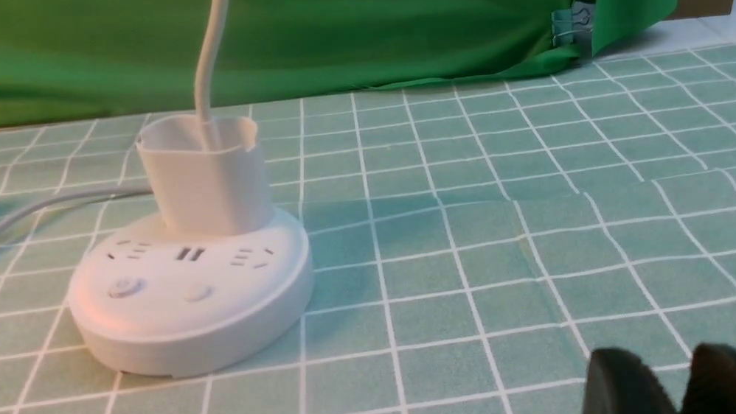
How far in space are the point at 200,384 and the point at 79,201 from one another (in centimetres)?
24.0

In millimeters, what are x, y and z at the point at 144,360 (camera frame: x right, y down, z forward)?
(-113, 78, 345)

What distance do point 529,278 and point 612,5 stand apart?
0.364m

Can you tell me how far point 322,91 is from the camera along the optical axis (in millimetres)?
645

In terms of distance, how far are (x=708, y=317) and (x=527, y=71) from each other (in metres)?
0.348

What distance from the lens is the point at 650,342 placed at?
33.9cm

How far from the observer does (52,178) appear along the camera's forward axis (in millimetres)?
553

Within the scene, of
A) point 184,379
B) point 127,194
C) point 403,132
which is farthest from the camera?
point 403,132

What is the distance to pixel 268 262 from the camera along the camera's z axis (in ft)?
1.240

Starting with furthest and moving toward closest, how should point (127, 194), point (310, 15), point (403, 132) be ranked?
1. point (310, 15)
2. point (403, 132)
3. point (127, 194)

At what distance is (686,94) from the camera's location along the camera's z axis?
575 mm

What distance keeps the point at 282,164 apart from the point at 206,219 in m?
0.152

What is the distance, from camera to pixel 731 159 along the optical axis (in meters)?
0.479

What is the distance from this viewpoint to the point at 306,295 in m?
0.388

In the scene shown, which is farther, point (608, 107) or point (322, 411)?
point (608, 107)

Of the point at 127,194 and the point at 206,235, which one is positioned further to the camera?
the point at 127,194

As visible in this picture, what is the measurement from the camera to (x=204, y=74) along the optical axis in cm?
37.3

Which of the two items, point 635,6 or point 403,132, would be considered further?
point 635,6

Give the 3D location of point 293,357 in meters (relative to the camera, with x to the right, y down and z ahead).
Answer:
(-0.040, 0.080, 0.356)

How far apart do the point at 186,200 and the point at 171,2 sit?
0.287m

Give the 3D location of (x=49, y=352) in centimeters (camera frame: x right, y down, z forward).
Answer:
(-17.6, 8.1, 38.0)

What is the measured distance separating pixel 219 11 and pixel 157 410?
7.97 inches

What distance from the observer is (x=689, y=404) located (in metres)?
0.118
